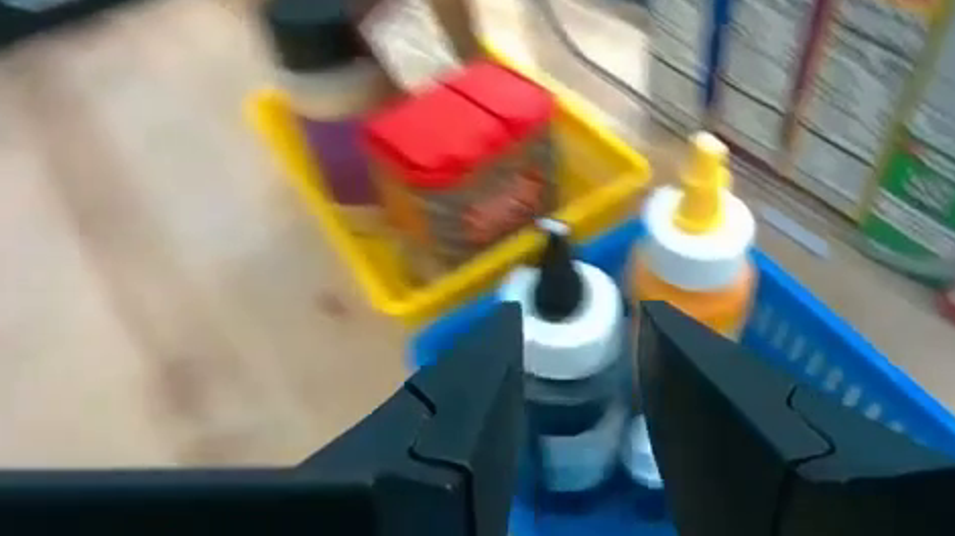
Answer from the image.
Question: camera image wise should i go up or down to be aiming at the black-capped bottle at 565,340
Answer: Down

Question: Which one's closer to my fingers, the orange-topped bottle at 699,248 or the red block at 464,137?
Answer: The orange-topped bottle

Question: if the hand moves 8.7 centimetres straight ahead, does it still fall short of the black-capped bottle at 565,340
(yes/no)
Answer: No

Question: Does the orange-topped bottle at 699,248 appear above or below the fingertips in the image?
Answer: Above

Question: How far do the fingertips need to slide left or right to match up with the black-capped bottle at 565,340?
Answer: 0.3 centimetres left

